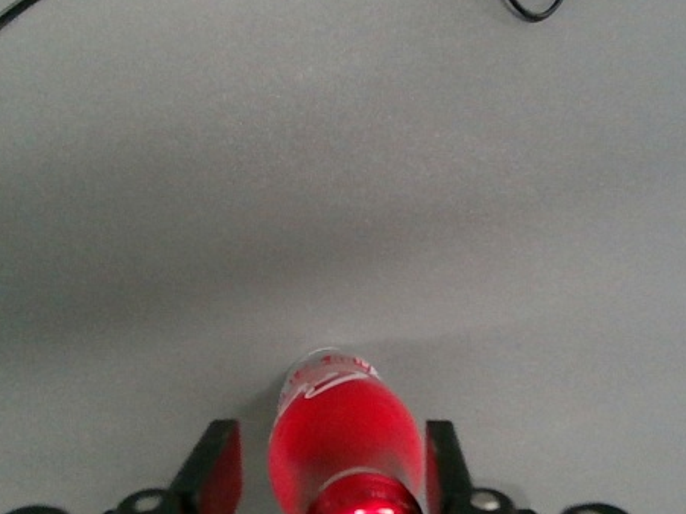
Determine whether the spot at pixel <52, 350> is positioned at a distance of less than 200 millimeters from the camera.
no
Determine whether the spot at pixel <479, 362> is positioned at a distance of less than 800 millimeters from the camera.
yes
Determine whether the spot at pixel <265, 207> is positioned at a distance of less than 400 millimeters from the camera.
yes
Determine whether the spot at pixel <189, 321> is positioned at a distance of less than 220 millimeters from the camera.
no
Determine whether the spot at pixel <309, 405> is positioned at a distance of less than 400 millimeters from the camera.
yes
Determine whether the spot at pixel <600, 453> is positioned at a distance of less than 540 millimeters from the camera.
yes
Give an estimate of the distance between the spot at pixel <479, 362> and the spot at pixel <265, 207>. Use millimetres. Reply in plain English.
The 3D distance between the spot at pixel <479, 362> and the spot at pixel <265, 207> comes to 143 millimeters.
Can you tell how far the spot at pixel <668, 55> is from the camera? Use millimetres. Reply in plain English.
The z-distance from the camera to the spot at pixel <668, 55> is 343 millimeters.
